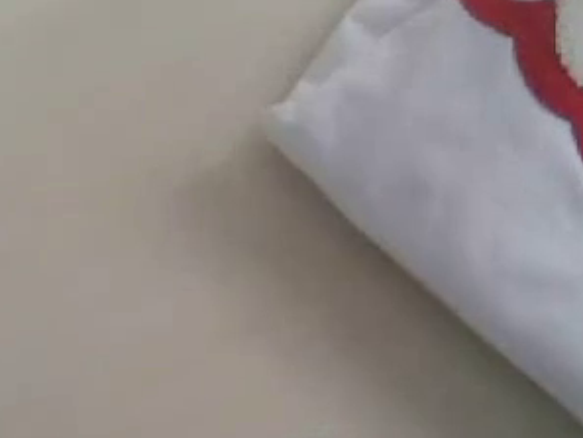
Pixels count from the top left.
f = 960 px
Find the depth of point <95, 305>.
31.7cm

Find the depth of point <464, 154>.
30.7cm

Find the depth of point <438, 268>.
30.2cm

Find the depth of point <142, 103>.
33.4cm

